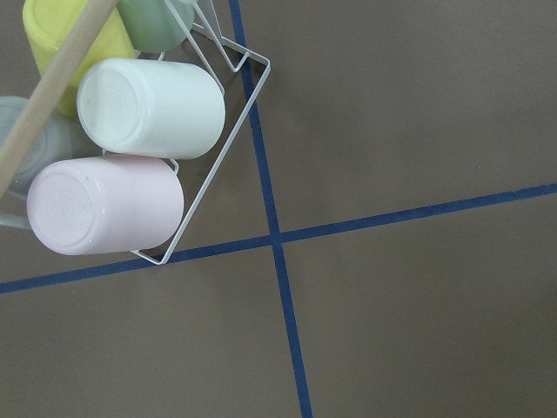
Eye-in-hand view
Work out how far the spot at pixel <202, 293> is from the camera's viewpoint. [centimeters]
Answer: 39.4 centimeters, roughly.
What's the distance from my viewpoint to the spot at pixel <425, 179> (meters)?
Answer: Maybe 0.398 meters.
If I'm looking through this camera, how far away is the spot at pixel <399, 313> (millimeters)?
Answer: The camera is 385 millimeters from the spot at pixel <399, 313>.
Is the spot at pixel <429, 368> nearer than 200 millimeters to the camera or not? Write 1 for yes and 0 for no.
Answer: 0
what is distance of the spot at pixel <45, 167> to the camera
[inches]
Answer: Around 9.6 inches.
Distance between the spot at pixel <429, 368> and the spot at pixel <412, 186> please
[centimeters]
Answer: It's about 17.3 centimeters.
